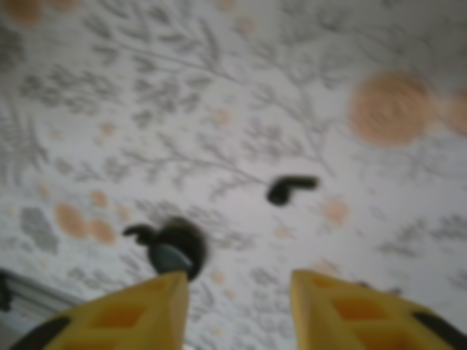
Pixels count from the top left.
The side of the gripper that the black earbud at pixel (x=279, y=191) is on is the right.
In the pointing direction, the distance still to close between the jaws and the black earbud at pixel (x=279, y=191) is 9.0 cm.
